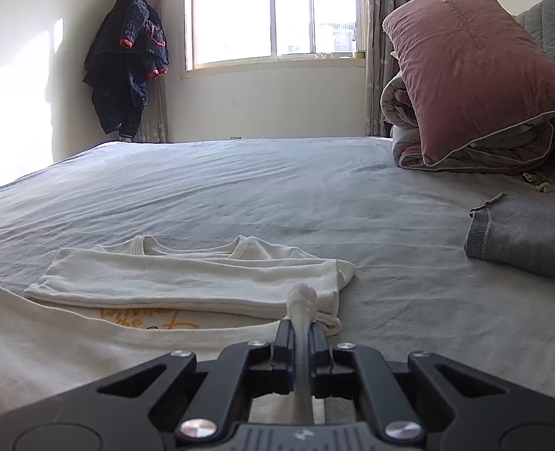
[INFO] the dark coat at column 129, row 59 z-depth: 217.1 cm
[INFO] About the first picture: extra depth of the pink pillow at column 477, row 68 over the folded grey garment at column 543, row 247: 28.9 cm
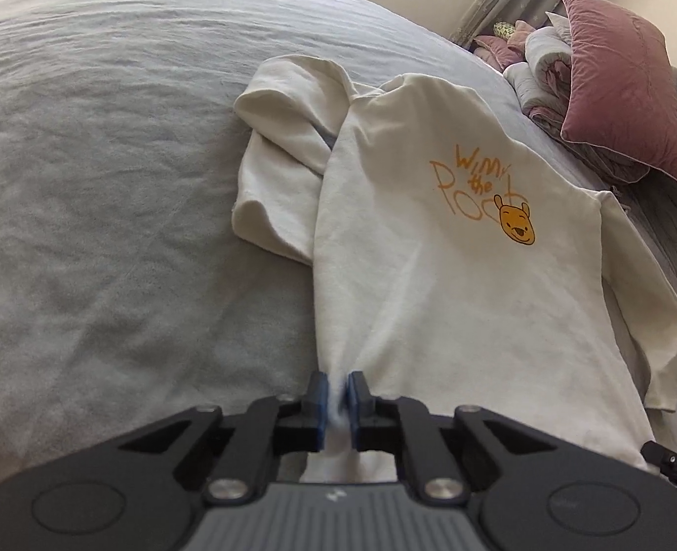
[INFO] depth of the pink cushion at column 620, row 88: 64.7 cm
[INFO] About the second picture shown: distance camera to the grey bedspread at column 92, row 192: 17.2 cm
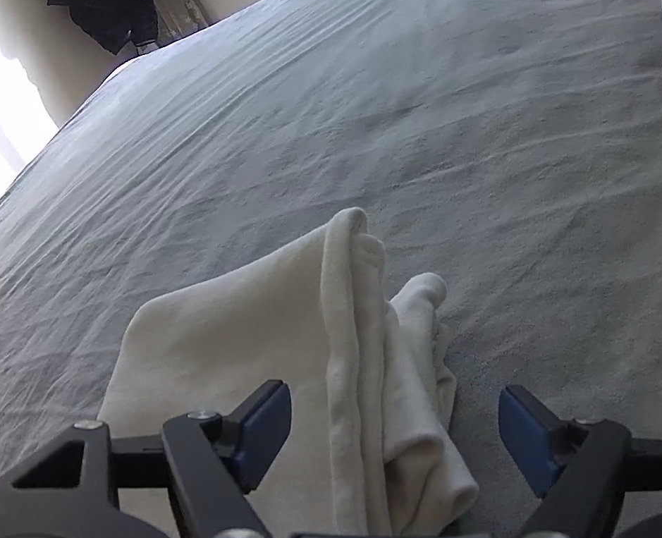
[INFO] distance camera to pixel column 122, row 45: 220.6 cm
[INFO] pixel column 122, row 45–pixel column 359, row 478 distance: 255.1 cm
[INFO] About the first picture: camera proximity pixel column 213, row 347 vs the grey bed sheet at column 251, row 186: pixel column 213, row 347
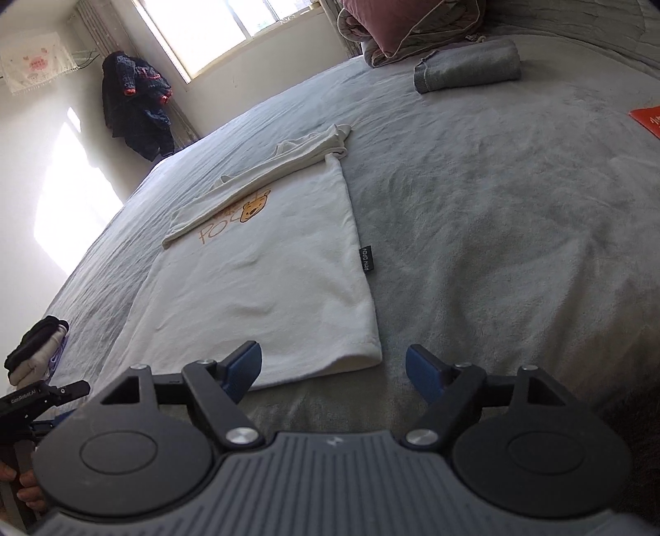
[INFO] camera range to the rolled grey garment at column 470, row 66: 37.9 cm
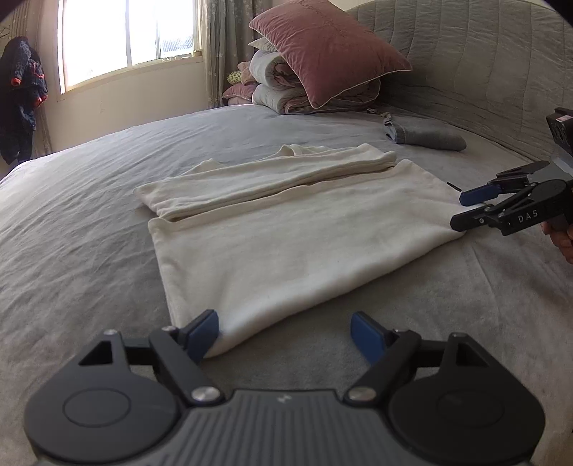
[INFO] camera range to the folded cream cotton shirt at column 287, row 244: 22.0 cm
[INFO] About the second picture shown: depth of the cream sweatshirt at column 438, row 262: 24.3 cm
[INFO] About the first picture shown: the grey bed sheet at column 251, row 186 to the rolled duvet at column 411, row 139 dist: 46.1 cm
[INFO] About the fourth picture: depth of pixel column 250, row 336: 23.3 cm
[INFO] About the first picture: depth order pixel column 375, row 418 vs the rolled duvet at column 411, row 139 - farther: the rolled duvet at column 411, row 139
